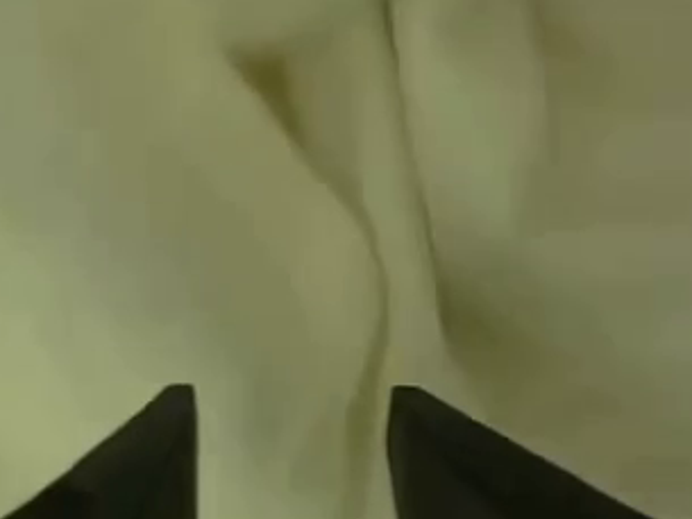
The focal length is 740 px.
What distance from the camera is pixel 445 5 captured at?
13.6 centimetres

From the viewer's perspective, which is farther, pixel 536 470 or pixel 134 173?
pixel 134 173

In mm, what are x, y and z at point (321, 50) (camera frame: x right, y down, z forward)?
(-5, -39, 142)

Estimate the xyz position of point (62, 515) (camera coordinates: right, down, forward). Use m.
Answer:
(-0.025, 0.023, 0.062)

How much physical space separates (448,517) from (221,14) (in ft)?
0.348

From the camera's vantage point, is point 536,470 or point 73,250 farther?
point 73,250

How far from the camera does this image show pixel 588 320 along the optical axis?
5.32 inches

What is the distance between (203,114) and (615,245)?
0.262ft

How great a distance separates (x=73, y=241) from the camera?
6.02 inches

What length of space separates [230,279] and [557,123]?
6.5cm

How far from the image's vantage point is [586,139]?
0.137 metres

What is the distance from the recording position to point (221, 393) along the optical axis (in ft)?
0.467

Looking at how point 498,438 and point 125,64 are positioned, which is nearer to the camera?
point 498,438

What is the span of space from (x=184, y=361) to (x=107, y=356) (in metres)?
0.019

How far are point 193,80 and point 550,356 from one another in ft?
0.281

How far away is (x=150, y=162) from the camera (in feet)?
0.487

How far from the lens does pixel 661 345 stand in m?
0.133

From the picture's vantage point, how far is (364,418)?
0.137m

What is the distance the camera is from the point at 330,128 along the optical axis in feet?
0.462

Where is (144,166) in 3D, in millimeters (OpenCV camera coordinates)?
(-42, -19, 149)

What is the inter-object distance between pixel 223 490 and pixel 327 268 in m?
0.048
